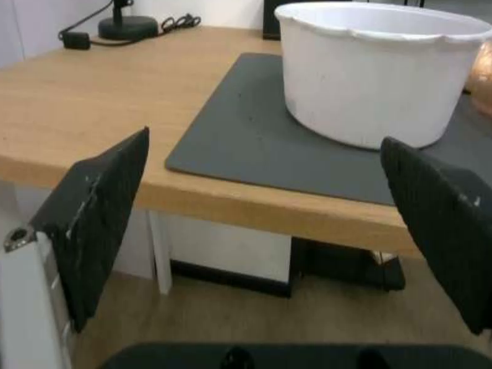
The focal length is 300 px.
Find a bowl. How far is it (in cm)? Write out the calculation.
Location: (377, 72)
Opposite edges: (283, 68), (464, 83)
Size in the image = sqrt((464 - 283)**2 + (83 - 68)**2) = 182 px
Real size ~ 18.2 cm
Distance from the camera = focal length * real size / size in the image = 300 * 18.2 / 182 = 30.0 cm
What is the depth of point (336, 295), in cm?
118.3
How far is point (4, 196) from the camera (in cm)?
43.0
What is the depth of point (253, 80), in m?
0.49
